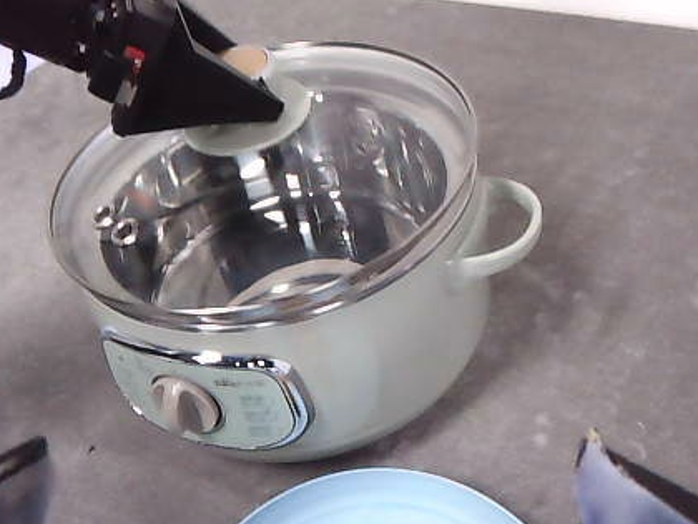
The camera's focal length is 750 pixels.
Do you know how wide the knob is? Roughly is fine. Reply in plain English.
The breadth of the knob is about 0.03 metres.
